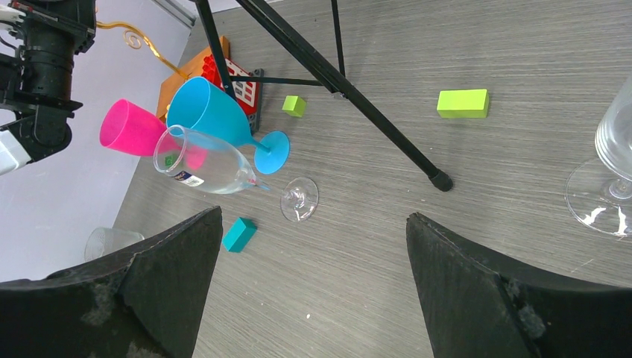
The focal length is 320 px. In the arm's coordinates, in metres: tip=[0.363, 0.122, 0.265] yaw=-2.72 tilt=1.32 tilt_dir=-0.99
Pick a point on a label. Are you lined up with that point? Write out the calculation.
Label: pixel (182, 177)
Going straight down, the gripper lands at: (439, 271)
Error right in the picture ≈ -0.180 m
Error up in the picture ≈ 0.078 m
Picture right, in the arm's axes = (cos(yaw), sin(yaw)) = (cos(-2.72), sin(-2.72)) = (-0.912, -0.409)
Picture up, in the arm's axes = (-sin(yaw), cos(yaw)) = (0.409, -0.912)
Move = error right · picture right + error up · picture up = -0.180 · (-0.912, -0.409) + 0.078 · (0.409, -0.912) = (0.196, 0.002) m
New position = tip + move = (0.363, 0.122) + (0.196, 0.002) = (0.559, 0.124) m
Length of the move = √(0.196² + 0.002²) = 0.196 m
Lined up (within 0.02 m)? 0.196 ≥ 0.02, so no
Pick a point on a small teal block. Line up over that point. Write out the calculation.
Small teal block: pixel (238, 236)
Going straight down, the gripper lands at: (439, 271)
Error right in the picture ≈ -0.281 m
Error up in the picture ≈ 0.066 m
Picture right, in the arm's axes = (cos(yaw), sin(yaw)) = (cos(-2.72), sin(-2.72)) = (-0.912, -0.409)
Picture up, in the arm's axes = (-sin(yaw), cos(yaw)) = (0.409, -0.912)
Move = error right · picture right + error up · picture up = -0.281 · (-0.912, -0.409) + 0.066 · (0.409, -0.912) = (0.283, 0.055) m
New position = tip + move = (0.363, 0.122) + (0.283, 0.055) = (0.646, 0.177) m
Length of the move = √(0.283² + 0.055²) = 0.288 m
Lined up before the move (within 0.02 m)? 0.288 ≥ 0.02, so no
